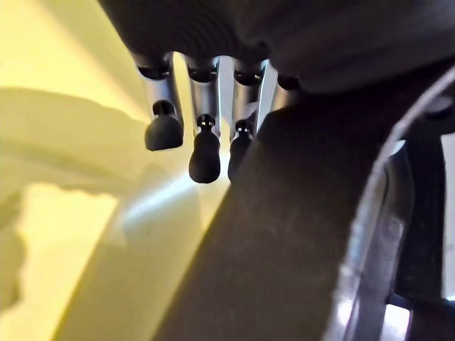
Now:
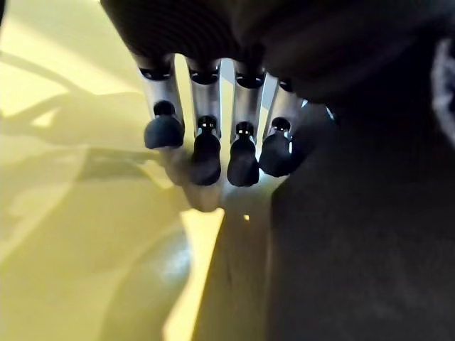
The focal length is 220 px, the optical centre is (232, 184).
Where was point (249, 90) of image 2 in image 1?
on the gripper
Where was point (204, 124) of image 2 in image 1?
on the gripper
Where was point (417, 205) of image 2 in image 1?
on the gripper
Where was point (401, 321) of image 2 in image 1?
on the gripper
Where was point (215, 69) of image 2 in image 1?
on the gripper
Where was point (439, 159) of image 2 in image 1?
on the gripper
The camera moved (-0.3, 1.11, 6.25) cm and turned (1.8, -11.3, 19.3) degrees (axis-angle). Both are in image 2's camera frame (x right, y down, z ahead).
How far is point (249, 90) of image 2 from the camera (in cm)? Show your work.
Same point in image 1: it moves with the camera, so can't triangulate
Estimated depth ≈ 10.1 cm
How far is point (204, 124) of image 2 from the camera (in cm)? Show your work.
Same point in image 1: it moves with the camera, so can't triangulate
Estimated depth ≈ 12.0 cm
